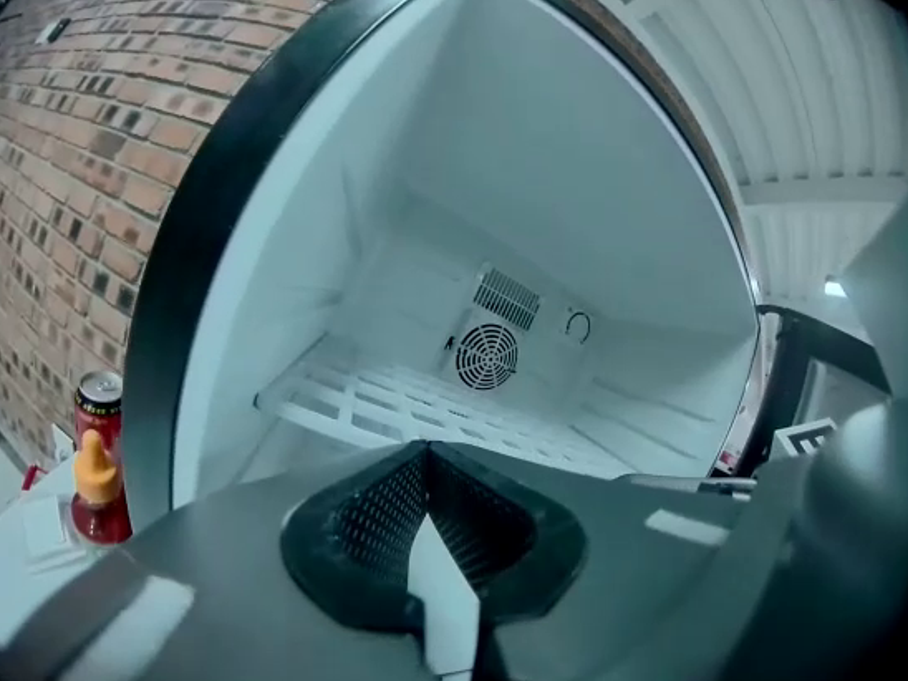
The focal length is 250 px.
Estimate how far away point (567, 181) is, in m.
0.145
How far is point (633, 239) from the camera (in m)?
0.161
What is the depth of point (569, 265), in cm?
25.5
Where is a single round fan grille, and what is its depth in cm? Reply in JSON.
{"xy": [484, 353], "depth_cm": 27.8}
